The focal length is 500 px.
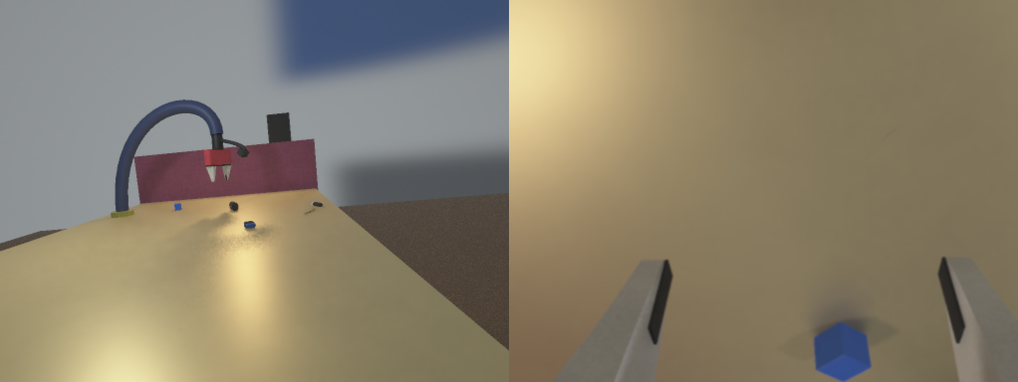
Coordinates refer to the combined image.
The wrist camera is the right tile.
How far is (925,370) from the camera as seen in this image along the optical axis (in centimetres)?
39.4

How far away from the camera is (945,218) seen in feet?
0.906

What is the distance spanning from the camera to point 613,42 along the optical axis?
20.8cm

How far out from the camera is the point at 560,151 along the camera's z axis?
248 mm

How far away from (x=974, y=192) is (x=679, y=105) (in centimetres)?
15.9

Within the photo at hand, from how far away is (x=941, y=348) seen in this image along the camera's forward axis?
37.1 cm

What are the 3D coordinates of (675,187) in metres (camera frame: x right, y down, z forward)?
(-0.045, -0.002, 0.263)

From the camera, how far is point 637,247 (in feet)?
0.971

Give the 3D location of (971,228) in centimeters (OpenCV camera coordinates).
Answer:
(11.9, 2.1, 28.1)

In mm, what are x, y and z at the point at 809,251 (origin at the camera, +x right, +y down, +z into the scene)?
(27, 36, 297)

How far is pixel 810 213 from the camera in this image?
0.275 m

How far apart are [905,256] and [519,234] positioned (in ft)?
0.734

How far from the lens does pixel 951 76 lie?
21.5 centimetres

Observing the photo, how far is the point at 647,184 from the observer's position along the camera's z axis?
0.860ft

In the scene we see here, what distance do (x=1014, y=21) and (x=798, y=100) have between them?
9.5 centimetres
